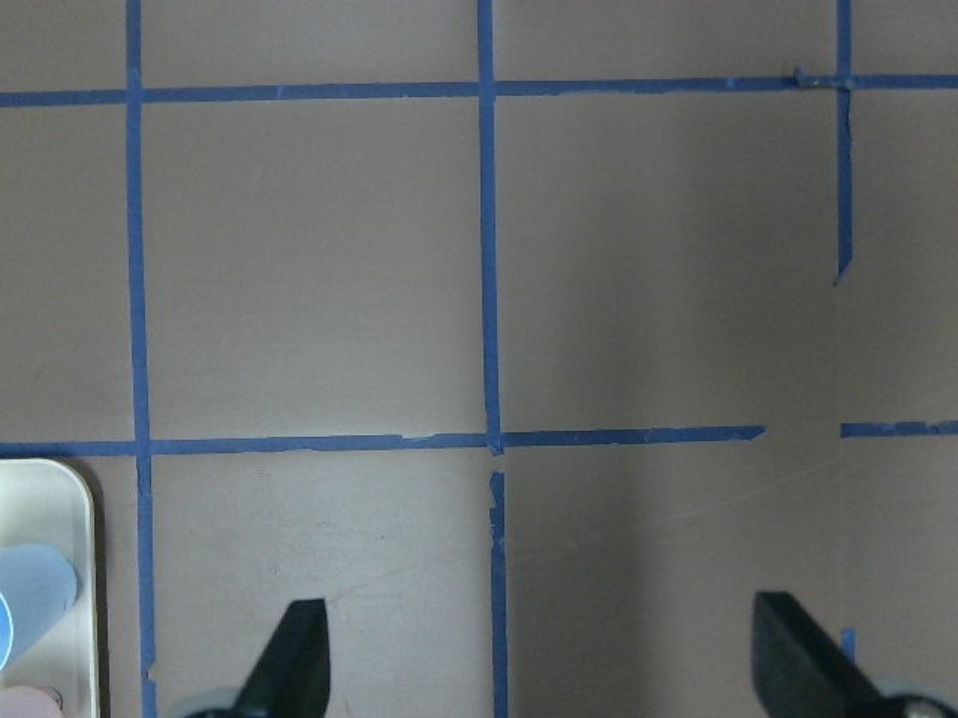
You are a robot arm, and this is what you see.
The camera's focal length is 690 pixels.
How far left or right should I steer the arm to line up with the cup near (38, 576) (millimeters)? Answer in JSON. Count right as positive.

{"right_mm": -292}

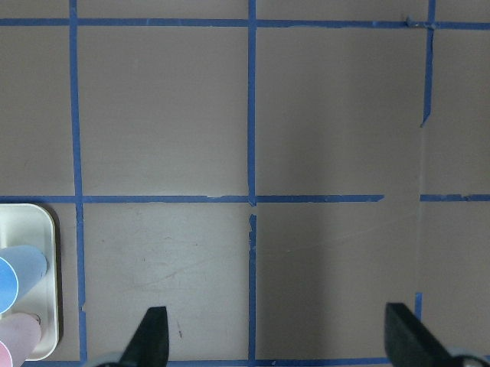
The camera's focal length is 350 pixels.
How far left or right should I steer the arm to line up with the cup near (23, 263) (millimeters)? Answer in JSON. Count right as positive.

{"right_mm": -291}

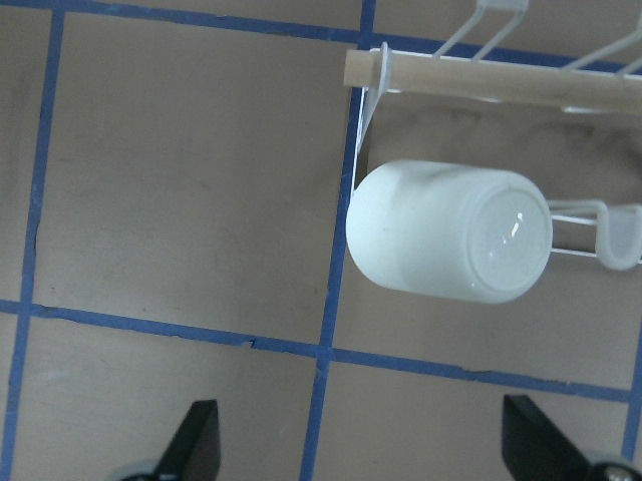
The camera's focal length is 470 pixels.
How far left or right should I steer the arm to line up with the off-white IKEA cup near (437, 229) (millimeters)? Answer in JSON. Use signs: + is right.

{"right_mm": 37}

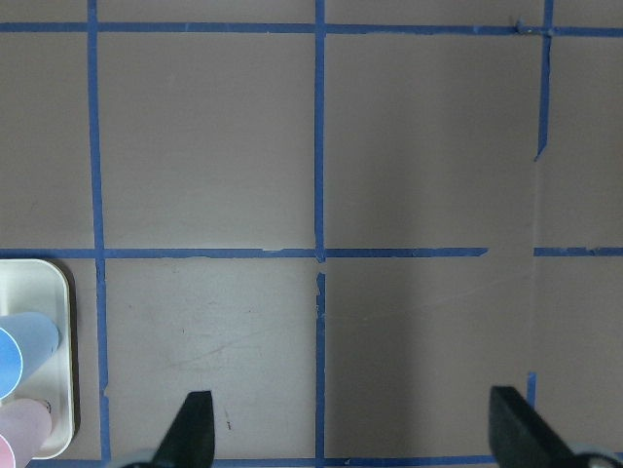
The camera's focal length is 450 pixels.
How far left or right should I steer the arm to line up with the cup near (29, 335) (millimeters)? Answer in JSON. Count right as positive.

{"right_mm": -292}

